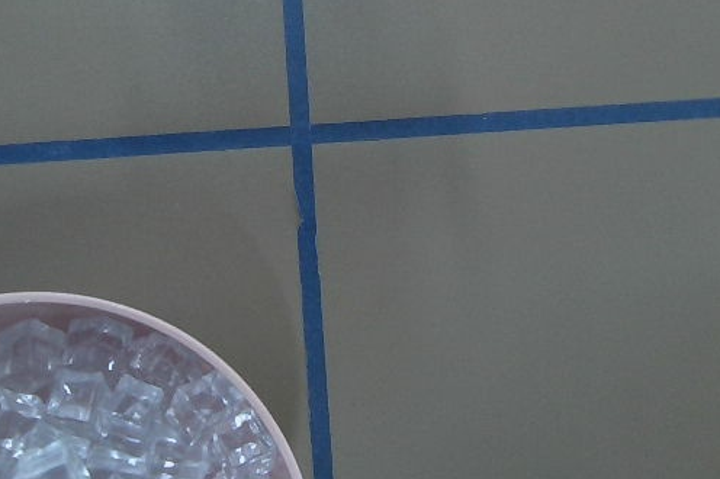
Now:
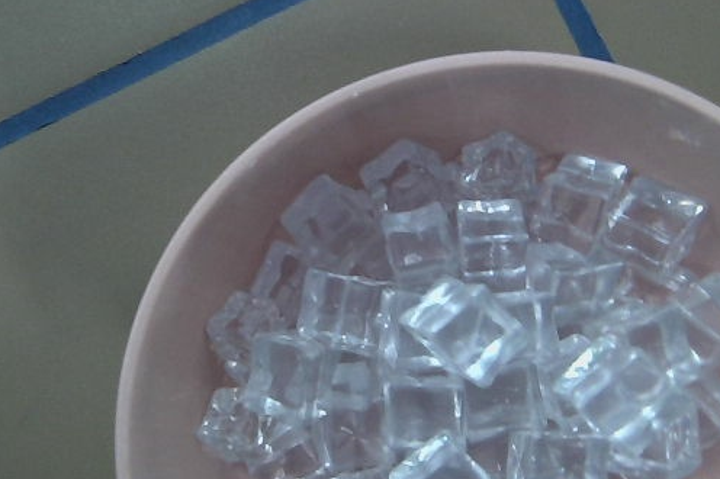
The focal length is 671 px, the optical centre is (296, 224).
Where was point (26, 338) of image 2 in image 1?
out of view
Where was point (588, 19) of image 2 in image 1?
[315, 256]
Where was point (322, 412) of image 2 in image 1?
out of view
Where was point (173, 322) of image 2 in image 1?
out of view
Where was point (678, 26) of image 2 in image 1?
[378, 287]
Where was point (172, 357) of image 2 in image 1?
out of view
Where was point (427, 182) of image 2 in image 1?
[109, 350]
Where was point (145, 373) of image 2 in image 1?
out of view
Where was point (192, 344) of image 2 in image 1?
out of view
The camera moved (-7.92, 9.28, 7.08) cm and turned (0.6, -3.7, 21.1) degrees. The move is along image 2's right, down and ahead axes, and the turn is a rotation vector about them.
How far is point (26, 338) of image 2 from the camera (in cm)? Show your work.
Same point in image 1: out of view, so can't triangulate
Estimated depth ≈ 27.8 cm
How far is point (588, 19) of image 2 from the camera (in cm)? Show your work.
Same point in image 1: (315, 256)
Lens distortion: small
With the camera's turn undone = (315, 256) rotated by (-0.6, 3.7, -21.1) degrees = (369, 246)
Shift in y = 246 - 19 = 227 px
Pixels from centre = 246 - 224 = 22 px
Depth = (focal length × move down - pixels from centre × move ahead) / shift = (671 × 9.28 - 22 × 7.08) / 227 = (6226.88 - 155.76) / 227 = 6071.12 / 227 = 26.7 cm
